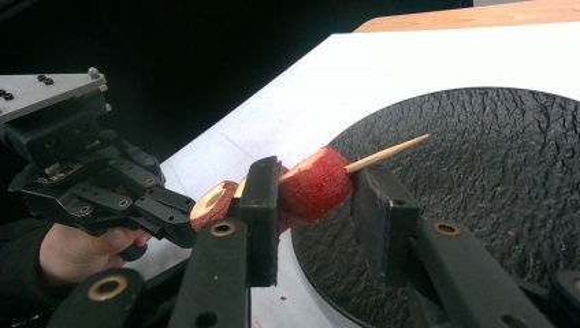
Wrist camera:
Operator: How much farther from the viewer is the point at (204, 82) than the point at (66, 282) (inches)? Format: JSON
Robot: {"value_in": 19.0}
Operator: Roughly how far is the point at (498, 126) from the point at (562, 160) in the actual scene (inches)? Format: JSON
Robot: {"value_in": 1.9}
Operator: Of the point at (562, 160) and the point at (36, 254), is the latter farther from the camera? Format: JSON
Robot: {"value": true}
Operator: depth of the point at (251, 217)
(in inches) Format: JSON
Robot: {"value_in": 2.9}
